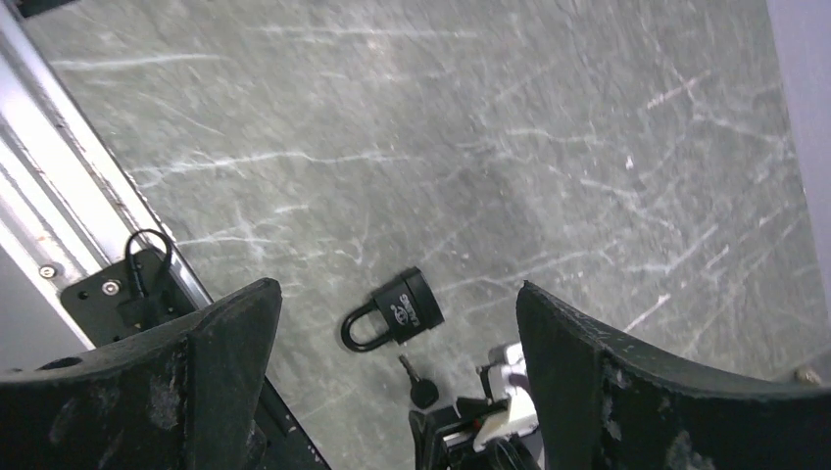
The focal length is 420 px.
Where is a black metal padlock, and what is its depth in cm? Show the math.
Position in the image: (405, 303)
Edges: (375, 292), (400, 343)
Size in the image = √((400 - 375)² + (343 - 292)²) = 57 px
Physical size ≈ 5.2 cm
Distance = focal length × physical size / size in the image = 420 × 5.2 / 57 = 38.3 cm
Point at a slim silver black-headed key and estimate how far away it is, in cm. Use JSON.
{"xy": [425, 391], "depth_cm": 41.6}
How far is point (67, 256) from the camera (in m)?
0.301
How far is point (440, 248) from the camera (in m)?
0.404
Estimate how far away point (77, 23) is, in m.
0.288
